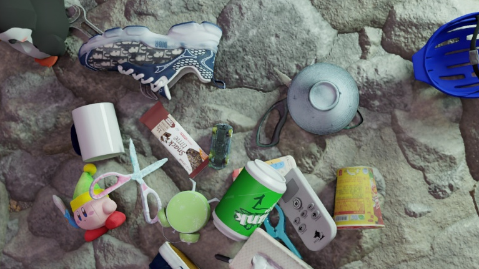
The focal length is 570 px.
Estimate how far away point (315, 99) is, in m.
1.091
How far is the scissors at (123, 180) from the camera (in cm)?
108.2
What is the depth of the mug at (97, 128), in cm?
110.2
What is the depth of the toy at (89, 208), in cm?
110.6
